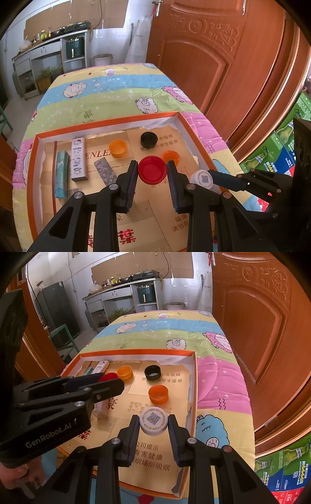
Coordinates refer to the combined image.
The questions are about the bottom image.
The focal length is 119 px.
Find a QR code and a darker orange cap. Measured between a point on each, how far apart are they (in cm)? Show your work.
QR code: at (154, 421), depth ≈ 11.6 cm
Darker orange cap: at (158, 394), depth ≈ 19.0 cm
Offset across the image ≈ 2.3 cm
Depth offset = 19.0 - 11.6 = 7.4 cm
Total distance = √(offset across the image² + depth offset²) = √(2.3² + 7.4²) = 7.7 cm
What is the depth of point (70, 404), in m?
0.063
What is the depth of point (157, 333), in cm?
34.3
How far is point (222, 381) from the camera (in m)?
0.195
